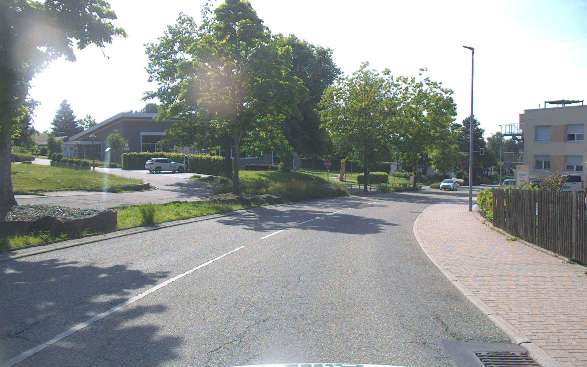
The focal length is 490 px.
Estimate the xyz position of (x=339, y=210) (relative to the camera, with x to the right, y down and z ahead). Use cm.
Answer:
(203, 140, 2449)

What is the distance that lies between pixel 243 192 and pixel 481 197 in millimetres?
14109

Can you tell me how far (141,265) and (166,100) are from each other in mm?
33112

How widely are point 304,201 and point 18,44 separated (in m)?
21.4

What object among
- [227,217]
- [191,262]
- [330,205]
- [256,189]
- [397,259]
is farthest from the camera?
[256,189]

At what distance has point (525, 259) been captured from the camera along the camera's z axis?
9477 millimetres

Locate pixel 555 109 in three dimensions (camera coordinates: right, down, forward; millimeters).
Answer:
(26031, -6892, 50041)

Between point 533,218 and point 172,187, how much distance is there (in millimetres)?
30716

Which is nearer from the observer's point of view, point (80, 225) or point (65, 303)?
point (65, 303)

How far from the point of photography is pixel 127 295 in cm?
655

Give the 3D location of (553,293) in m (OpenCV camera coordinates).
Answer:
(3.48, 1.47, 6.72)

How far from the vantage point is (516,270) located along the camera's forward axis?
8496mm

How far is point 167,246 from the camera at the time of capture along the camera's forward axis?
11256mm

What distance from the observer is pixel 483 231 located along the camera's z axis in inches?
576

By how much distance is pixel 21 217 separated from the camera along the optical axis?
1172 cm

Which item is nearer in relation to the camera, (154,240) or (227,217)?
(154,240)

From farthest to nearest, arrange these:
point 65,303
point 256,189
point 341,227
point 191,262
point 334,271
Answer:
point 256,189, point 341,227, point 191,262, point 334,271, point 65,303

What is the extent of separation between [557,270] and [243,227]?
958 centimetres

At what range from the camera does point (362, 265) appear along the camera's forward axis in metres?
9.15

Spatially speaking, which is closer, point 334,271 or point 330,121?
point 334,271

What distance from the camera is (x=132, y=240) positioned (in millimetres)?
12353

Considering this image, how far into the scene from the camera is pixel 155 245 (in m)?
11.5

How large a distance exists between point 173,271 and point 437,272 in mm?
4532
